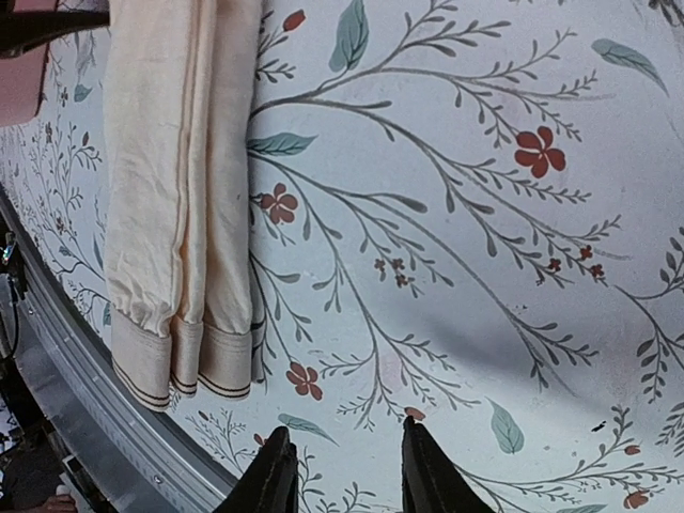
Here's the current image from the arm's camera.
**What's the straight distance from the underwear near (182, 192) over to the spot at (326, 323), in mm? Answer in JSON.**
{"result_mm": 71}

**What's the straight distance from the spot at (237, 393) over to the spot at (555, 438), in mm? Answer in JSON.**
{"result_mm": 134}

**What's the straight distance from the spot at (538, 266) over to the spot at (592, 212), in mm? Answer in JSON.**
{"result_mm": 23}

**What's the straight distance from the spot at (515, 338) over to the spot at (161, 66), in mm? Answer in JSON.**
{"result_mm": 154}

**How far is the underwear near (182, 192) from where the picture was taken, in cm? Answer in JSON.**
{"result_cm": 11.9}

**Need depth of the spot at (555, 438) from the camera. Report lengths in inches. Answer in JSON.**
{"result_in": 4.1}

